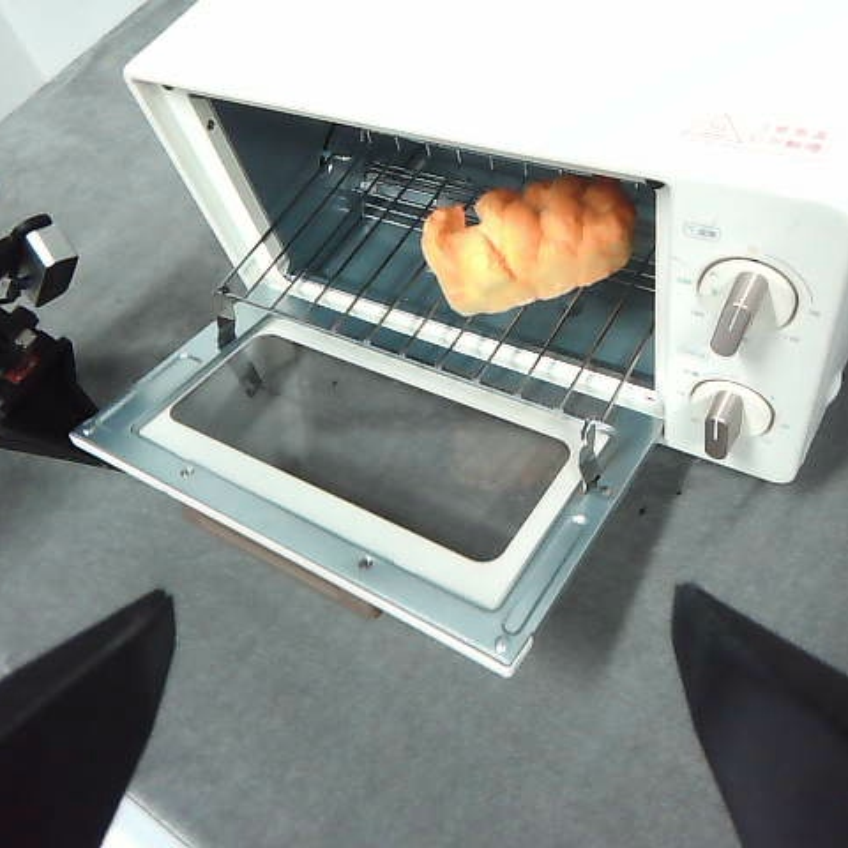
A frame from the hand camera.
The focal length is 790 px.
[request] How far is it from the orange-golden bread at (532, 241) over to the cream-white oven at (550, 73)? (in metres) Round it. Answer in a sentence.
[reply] The orange-golden bread at (532, 241) and the cream-white oven at (550, 73) sit about 0.08m from each other.
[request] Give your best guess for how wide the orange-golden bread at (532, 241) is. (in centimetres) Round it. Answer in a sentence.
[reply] The width of the orange-golden bread at (532, 241) is 6cm.
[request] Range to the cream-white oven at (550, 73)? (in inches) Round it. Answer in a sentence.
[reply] Seen from the camera, the cream-white oven at (550, 73) lies at a depth of 13in.
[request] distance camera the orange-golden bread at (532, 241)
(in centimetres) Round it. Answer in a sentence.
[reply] The orange-golden bread at (532, 241) has a depth from the camera of 39cm.
